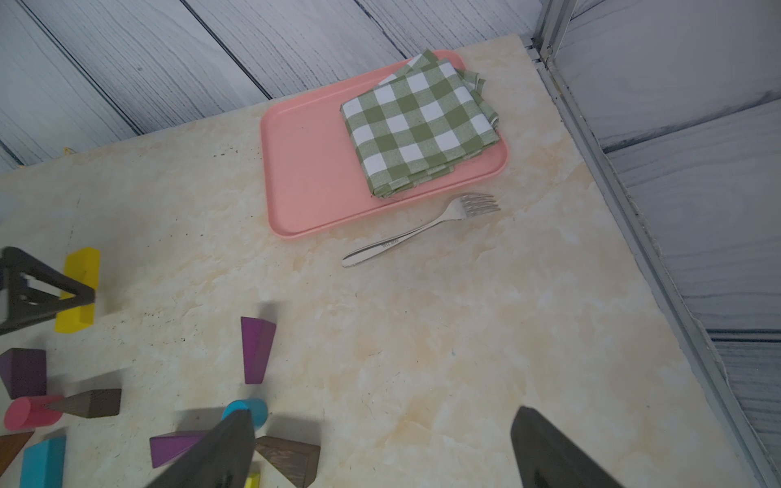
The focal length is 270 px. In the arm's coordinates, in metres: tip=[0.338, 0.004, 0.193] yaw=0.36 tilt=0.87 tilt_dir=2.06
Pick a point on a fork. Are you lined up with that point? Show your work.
Fork: pixel (419, 232)
Going straight down, the gripper lands at: (415, 393)
Offset right in the image ≈ 0.011 m
Offset up in the image ≈ 0.159 m
Image right, in the arm's axes = (cos(yaw), sin(yaw)) = (cos(0.36), sin(0.36)) = (0.936, 0.352)
Image up, in the arm's axes = (-sin(yaw), cos(yaw)) = (-0.352, 0.936)
Move = offset right · image right + offset up · image up = 0.011 · (0.936, 0.352) + 0.159 · (-0.352, 0.936) = (-0.046, 0.153) m
New position = tip + move = (0.338, 0.004) + (-0.046, 0.153) = (0.292, 0.157) m
Length of the move = √((-0.046)² + 0.153²) = 0.160 m
Lined up (within 0.02 m)? 0.160 ≥ 0.02, so no
